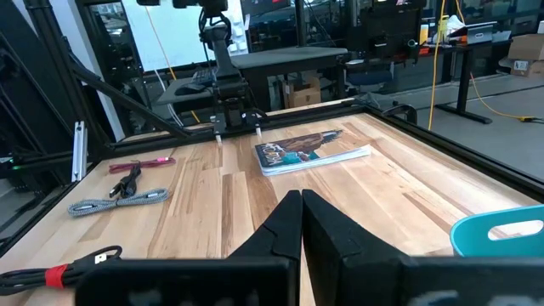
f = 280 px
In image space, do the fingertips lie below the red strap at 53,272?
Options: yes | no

no

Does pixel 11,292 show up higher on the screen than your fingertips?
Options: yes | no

no

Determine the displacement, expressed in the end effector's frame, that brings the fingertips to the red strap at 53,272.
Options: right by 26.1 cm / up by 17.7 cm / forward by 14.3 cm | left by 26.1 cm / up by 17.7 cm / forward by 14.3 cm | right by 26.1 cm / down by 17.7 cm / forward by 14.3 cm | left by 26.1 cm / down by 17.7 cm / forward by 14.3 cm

left by 26.1 cm / down by 17.7 cm / forward by 14.3 cm

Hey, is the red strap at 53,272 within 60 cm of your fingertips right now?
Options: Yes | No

Yes

